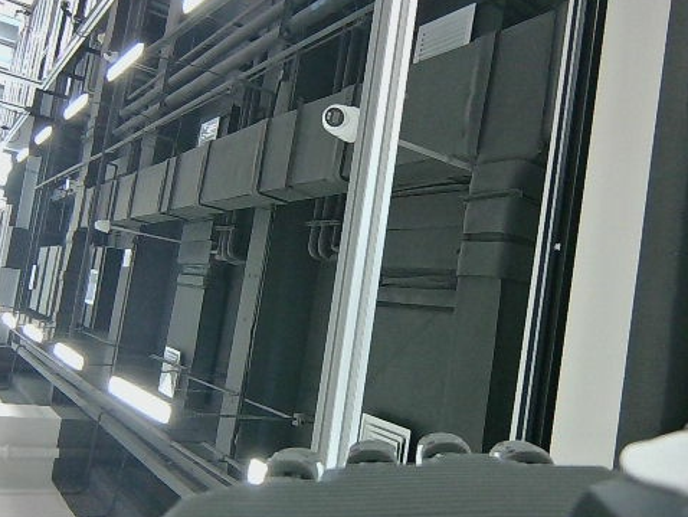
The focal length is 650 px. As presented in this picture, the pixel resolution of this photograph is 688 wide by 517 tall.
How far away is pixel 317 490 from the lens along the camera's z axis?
117 millimetres

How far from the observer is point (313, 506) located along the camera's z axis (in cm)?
11.1

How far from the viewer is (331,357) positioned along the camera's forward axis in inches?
38.29

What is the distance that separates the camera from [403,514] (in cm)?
10.8

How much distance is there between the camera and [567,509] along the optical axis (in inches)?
4.23

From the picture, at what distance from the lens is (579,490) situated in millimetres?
116

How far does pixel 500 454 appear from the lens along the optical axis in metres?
0.178

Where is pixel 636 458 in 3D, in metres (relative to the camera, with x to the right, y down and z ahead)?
(0.044, 0.030, 0.094)

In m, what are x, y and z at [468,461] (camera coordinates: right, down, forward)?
(0.028, 0.046, 0.144)

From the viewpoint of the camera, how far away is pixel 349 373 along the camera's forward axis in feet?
3.153

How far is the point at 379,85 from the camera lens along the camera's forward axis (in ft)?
3.267
